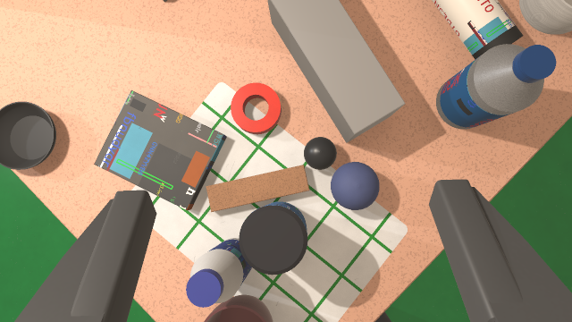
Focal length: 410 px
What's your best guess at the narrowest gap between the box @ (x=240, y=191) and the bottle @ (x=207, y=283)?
3.7cm
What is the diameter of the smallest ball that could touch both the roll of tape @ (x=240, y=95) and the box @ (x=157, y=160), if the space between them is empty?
2.0cm
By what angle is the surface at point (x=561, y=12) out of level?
88°
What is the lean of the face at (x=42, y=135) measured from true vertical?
90°
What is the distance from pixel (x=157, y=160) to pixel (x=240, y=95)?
12.9cm
